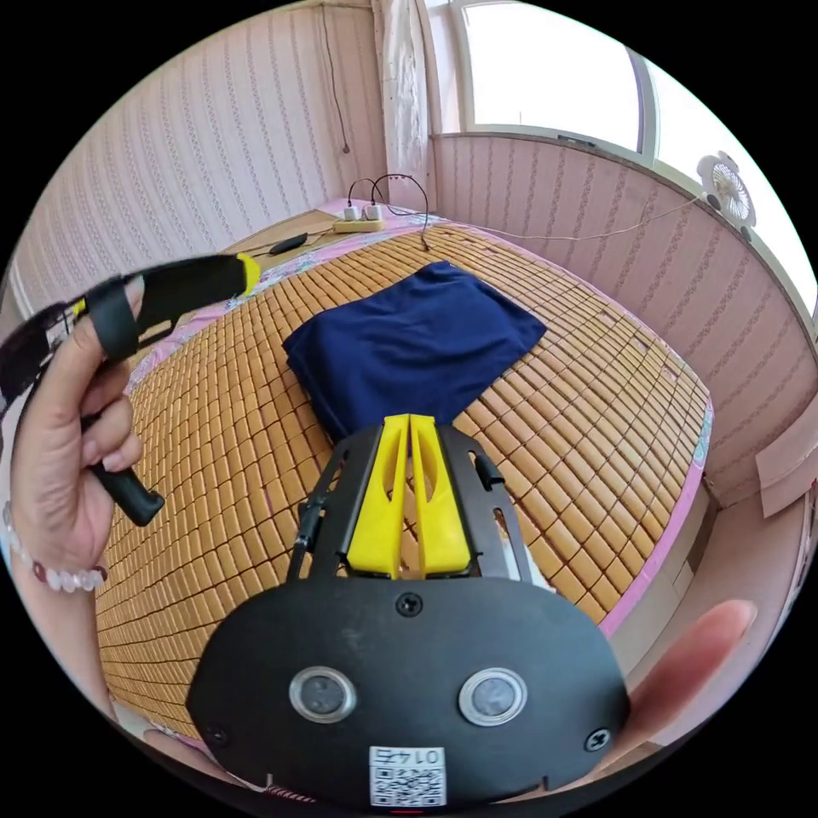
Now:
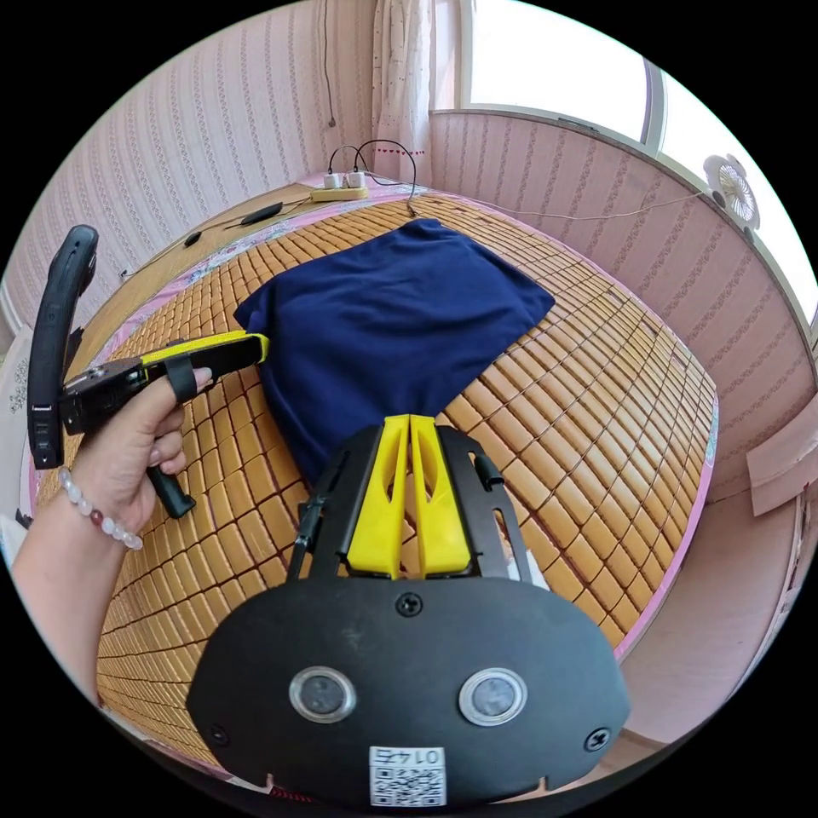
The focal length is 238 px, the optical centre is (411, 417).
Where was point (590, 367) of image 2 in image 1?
[576, 385]
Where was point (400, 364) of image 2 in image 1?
[418, 389]
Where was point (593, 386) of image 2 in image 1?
[578, 402]
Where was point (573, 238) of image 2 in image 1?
[576, 258]
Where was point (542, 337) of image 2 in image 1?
[534, 362]
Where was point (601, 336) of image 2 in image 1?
[590, 356]
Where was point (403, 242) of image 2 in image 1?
[419, 286]
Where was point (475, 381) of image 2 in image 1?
[476, 400]
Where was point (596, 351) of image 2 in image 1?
[583, 370]
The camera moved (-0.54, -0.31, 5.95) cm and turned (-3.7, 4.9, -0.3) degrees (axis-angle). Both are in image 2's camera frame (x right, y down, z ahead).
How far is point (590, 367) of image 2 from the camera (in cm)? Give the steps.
In image 1: (576, 385)
Lens distortion: too large to triangulate
Depth ≈ 20.3 cm
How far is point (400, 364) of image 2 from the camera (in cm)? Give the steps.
In image 1: (418, 389)
Lens distortion: small
Corrected for the turn = (418, 389) rotated by (3.7, -4.9, 0.3) degrees = (398, 373)
Shift in y = 373 - 364 = 9 px, too small to triangulate
Depth ≈ 17.8 cm
